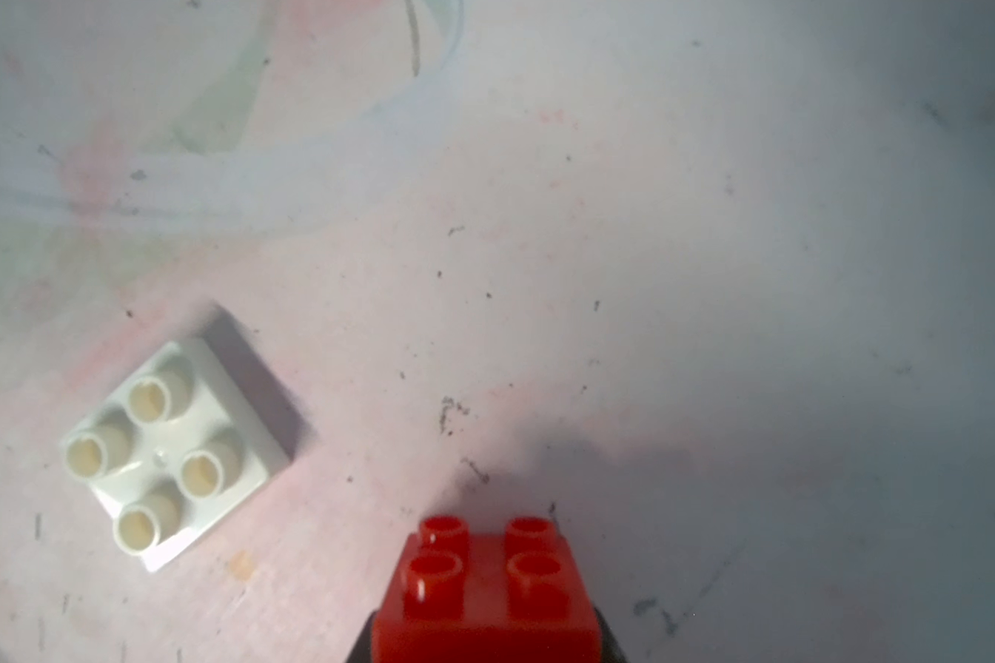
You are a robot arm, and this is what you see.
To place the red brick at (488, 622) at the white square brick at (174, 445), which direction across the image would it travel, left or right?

Left

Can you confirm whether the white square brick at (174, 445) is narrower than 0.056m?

Yes

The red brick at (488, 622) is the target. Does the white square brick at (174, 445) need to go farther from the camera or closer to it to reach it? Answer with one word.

Closer

